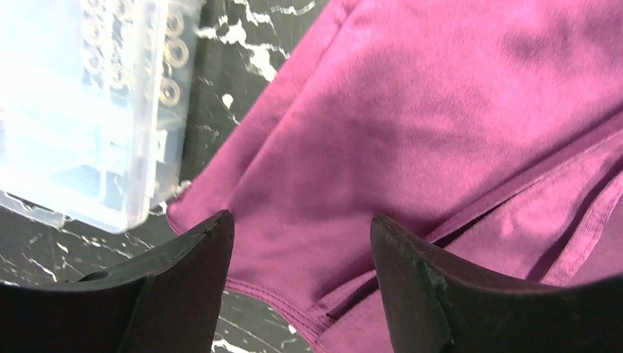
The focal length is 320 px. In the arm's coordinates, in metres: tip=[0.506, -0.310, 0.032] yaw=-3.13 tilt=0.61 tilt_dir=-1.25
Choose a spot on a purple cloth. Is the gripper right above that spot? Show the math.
Purple cloth: at (433, 118)
Going straight down, the gripper lands at: (304, 210)
Gap right in the image: about 0.056 m
Gap up in the image: about 0.046 m
Image right, in the arm's axes = (cos(yaw), sin(yaw)) = (cos(-3.13), sin(-3.13)) = (-1.000, -0.012)
Image up, in the arm's axes = (-sin(yaw), cos(yaw)) = (0.012, -1.000)
Move = gap right * image right + gap up * image up = 0.056 * (-1.000, -0.012) + 0.046 * (0.012, -1.000) = (-0.055, -0.047) m
Target = tip + move = (0.506, -0.310) + (-0.055, -0.047) = (0.451, -0.357) m
Length of the move = sqrt((-0.055)^2 + (-0.047)^2) = 0.072 m
Lined up (within 0.02 m)? 0.072 >= 0.02, so no
